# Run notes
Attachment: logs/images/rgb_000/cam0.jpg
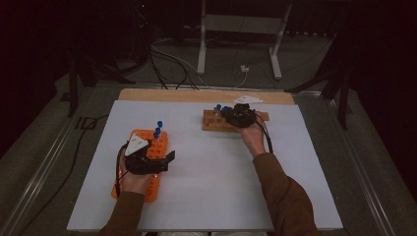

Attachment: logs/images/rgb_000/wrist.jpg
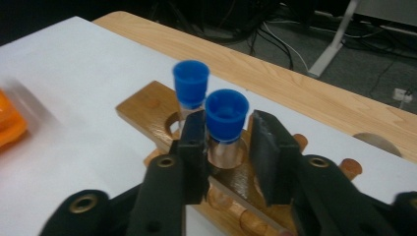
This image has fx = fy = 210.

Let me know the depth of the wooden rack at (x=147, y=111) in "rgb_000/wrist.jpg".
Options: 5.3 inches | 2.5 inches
5.3 inches
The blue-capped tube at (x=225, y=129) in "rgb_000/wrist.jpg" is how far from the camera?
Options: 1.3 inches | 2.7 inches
2.7 inches
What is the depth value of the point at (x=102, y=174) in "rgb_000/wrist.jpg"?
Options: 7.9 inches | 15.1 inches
7.9 inches
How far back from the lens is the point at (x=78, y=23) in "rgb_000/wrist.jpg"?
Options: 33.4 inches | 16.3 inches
16.3 inches
